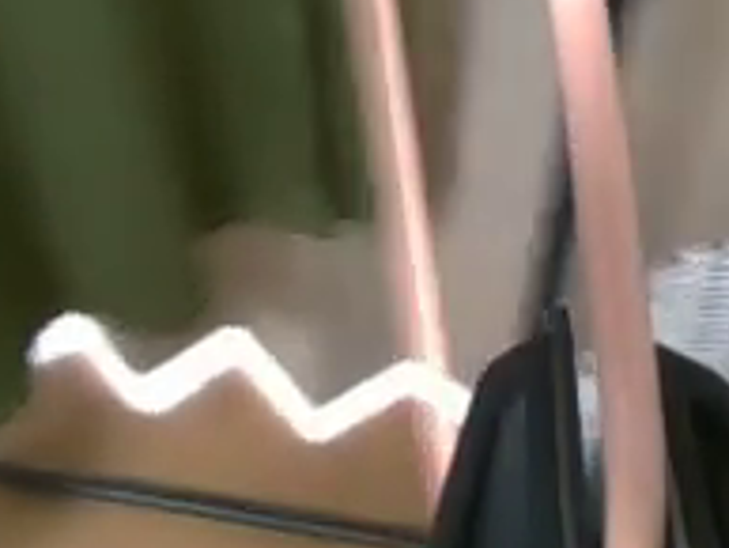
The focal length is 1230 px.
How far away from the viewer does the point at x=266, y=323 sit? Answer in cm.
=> 121.1 cm, roughly.
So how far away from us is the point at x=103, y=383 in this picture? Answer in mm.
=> Approximately 1186 mm.
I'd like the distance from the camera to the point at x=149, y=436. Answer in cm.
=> I'd say 115.9 cm.
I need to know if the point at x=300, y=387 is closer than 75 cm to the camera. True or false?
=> False
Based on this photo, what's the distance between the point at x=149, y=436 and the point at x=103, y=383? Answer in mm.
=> I get 71 mm.
